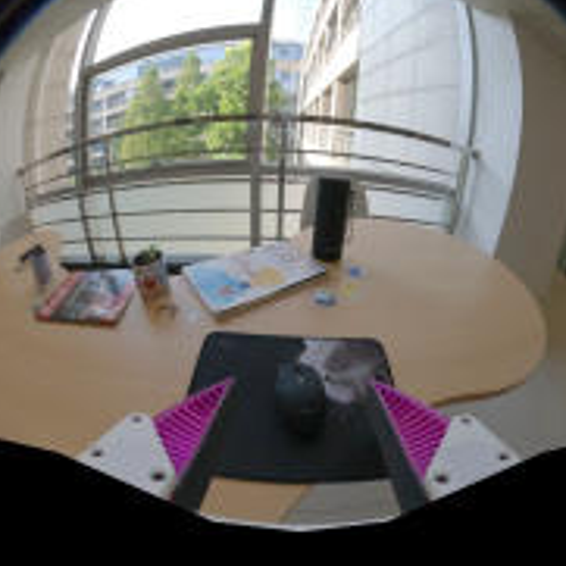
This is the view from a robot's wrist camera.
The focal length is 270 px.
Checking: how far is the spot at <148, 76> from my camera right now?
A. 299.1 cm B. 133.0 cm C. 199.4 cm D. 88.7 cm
B
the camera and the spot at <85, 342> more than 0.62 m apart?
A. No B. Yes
A
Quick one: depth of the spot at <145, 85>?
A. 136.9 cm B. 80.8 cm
A
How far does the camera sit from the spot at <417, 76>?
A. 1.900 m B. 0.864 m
A
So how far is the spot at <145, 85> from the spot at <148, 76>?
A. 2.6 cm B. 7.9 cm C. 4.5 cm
B
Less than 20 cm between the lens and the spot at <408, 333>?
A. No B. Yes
A
